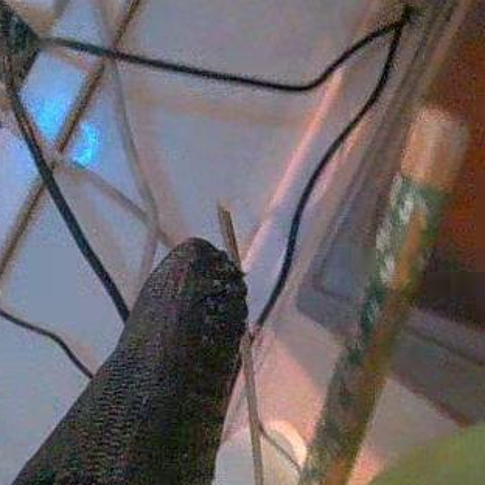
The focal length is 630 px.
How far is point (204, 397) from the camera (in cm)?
7.9
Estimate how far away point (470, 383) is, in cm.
23.3
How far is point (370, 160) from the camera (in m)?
0.47
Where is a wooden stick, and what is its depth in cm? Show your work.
Position in the image: (386, 317)
Opposite edges: (334, 372), (381, 387)
Span in pixels = √((381 − 334)² + (387 − 372)²) = 49 px
True span ≈ 1.1 cm
Distance from the camera = focal length × true span ÷ span in pixels = 630 × 1.1 ÷ 49 = 14.1 cm
